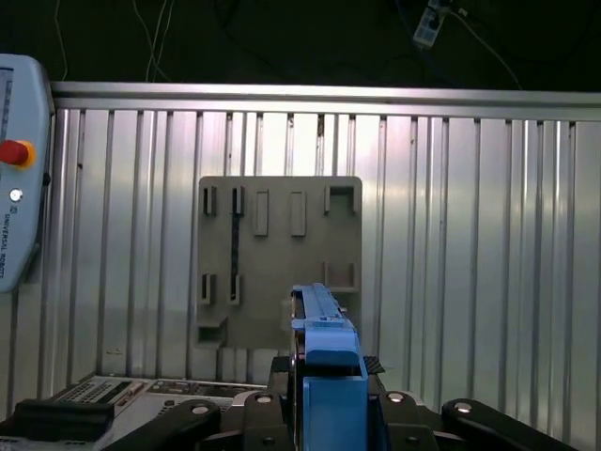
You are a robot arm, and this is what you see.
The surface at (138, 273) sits 48.5 centimetres from the camera.
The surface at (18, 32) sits 139.5 centimetres from the camera.
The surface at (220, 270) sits 47.1 centimetres from the camera.
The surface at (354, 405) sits 11.9 centimetres from the camera.
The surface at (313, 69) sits 131.2 centimetres from the camera.
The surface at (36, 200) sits 45.5 centimetres from the camera.
